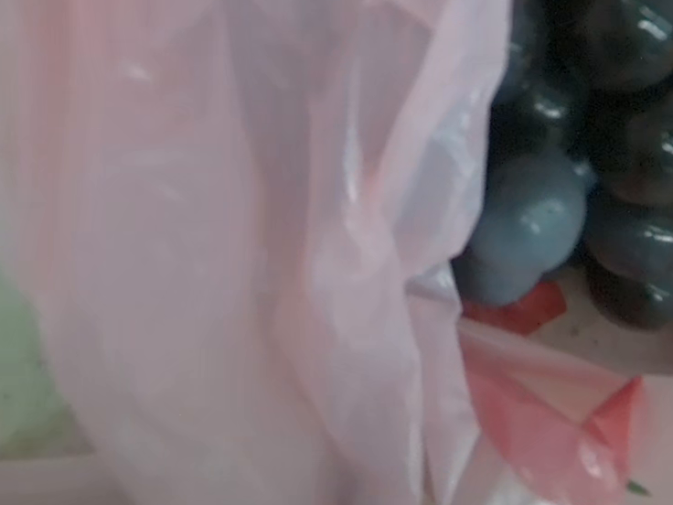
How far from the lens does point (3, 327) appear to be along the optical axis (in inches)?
3.82

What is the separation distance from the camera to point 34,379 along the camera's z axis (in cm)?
9.9

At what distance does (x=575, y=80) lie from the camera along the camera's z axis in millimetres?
88

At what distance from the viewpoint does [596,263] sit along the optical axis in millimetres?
109

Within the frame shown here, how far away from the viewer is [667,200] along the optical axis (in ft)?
0.307

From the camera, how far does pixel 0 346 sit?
0.318ft

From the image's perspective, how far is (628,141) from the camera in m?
0.089

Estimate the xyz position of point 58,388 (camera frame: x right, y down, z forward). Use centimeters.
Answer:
(-4.3, 1.9, 10.0)

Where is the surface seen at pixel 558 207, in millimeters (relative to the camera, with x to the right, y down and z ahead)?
(32, -7, 89)

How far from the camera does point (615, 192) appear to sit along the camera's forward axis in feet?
0.314

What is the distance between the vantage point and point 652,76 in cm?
8.3
